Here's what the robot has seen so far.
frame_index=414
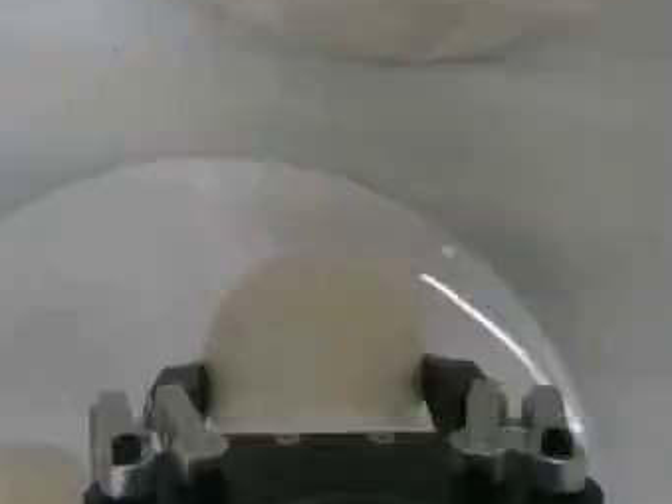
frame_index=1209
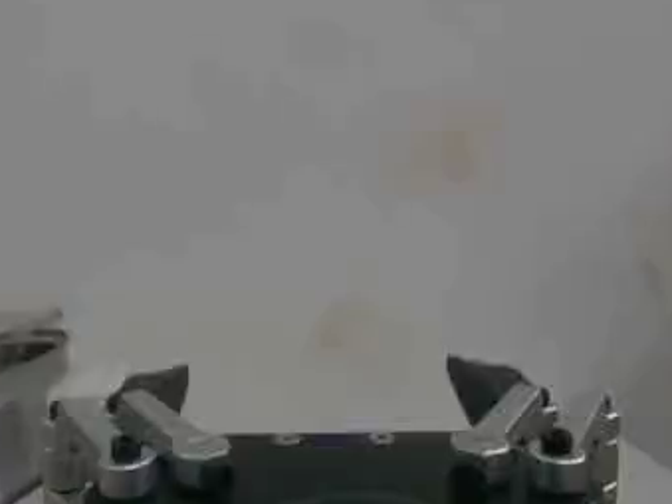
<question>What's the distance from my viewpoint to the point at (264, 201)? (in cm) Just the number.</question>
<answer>70.7</answer>
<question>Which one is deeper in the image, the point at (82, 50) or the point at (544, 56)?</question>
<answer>point at (544, 56)</answer>
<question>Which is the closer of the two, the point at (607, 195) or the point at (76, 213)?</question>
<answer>point at (76, 213)</answer>
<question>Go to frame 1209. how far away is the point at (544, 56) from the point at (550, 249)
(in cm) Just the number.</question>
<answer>22.2</answer>
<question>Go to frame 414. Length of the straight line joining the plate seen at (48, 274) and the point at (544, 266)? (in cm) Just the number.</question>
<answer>21.3</answer>
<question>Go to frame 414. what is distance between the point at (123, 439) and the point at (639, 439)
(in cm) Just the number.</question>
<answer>24.3</answer>
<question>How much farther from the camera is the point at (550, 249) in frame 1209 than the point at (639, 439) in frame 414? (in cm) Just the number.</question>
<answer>47.8</answer>
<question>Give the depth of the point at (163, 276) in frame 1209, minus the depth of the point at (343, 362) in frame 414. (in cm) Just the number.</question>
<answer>49.5</answer>
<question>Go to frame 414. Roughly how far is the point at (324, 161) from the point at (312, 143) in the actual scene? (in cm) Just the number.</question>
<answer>1.0</answer>
